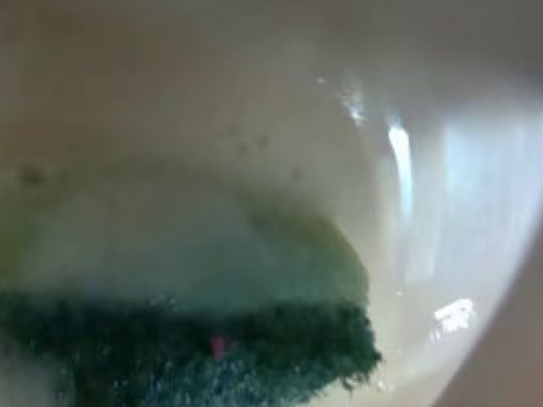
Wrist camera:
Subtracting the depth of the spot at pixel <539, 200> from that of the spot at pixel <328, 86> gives -2.4 centimetres.
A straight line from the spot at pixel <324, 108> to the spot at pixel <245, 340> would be 2.8 centimetres long.
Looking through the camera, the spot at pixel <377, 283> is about 9.7 centimetres away.
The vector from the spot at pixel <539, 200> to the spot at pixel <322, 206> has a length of 3.6 centimetres.
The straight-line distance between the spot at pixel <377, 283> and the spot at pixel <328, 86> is 3.2 centimetres.
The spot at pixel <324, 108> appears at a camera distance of 8.0 centimetres.
